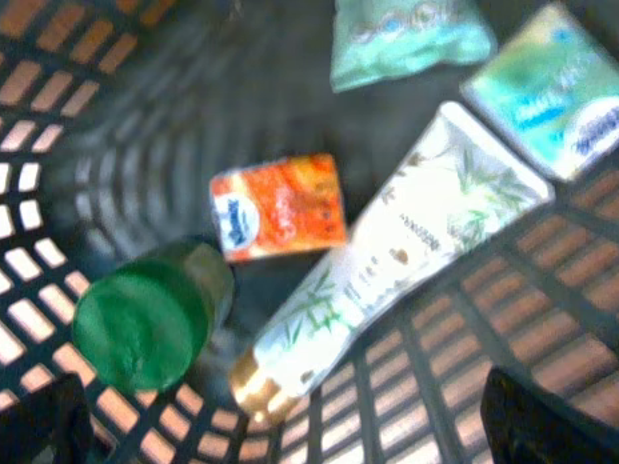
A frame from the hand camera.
Prompt: Reading the photo row by row from the bottom, which of the orange packet at (276, 207) or the green-capped bottle at (139, 320) would you reach first?
Response: The green-capped bottle

Prompt: If the image is turned a quarter turn clockwise, does the orange packet at (276, 207) end up lower or higher than the white tube?
Response: Higher

Prompt: If a sideways scanning beam hits the white tube after the orange packet at (276, 207), is it travelling toward the right or left?
Response: Right

Prompt: In a selfie-style mirrored version of this photo, is the green-capped bottle at (139, 320) on the left side?
Response: No

Prompt: Which of the orange packet at (276, 207) or the green-capped bottle at (139, 320) would a wiper moving downward from the image's top border reach sooner?
Response: The orange packet

